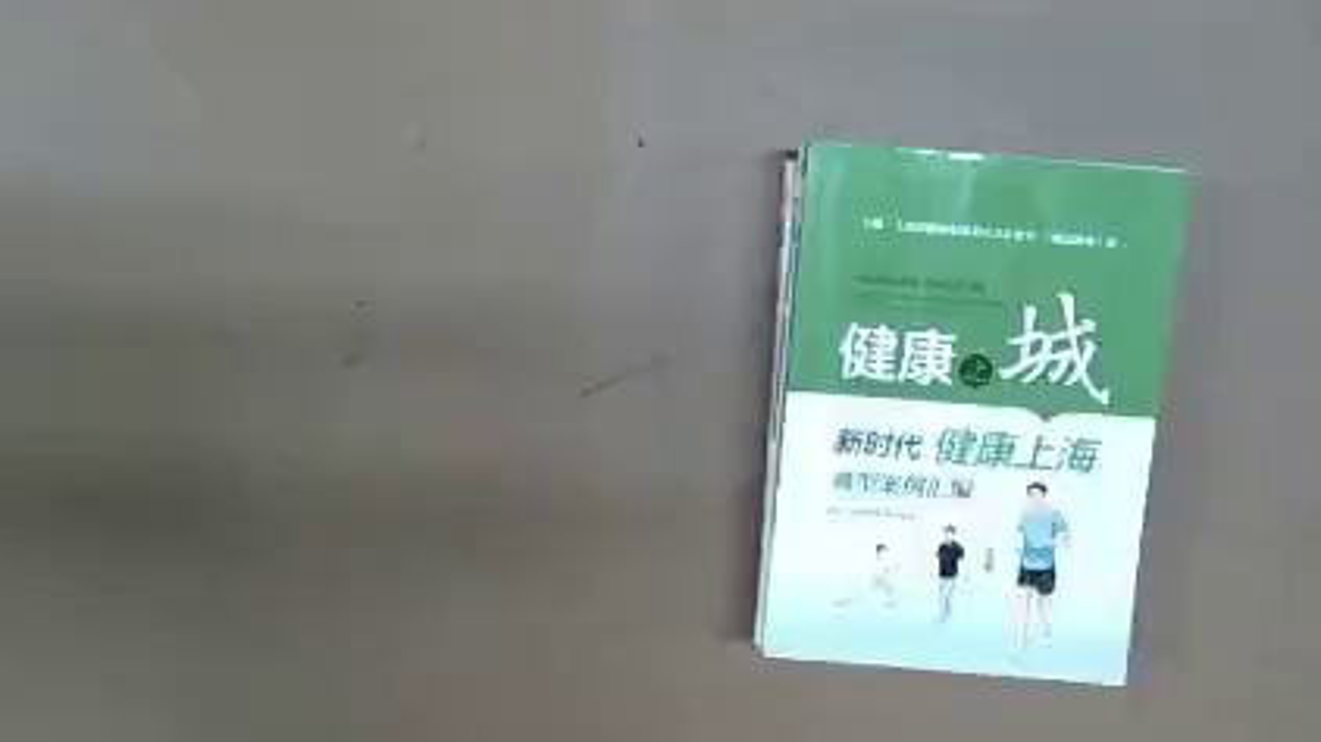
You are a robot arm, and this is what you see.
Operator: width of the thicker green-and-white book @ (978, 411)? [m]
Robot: 0.178 metres
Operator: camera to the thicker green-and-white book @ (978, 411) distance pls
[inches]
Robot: 21.8 inches
